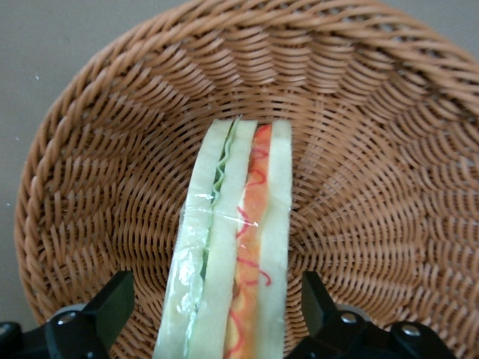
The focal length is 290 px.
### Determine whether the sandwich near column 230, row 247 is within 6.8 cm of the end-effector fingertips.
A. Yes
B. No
A. Yes

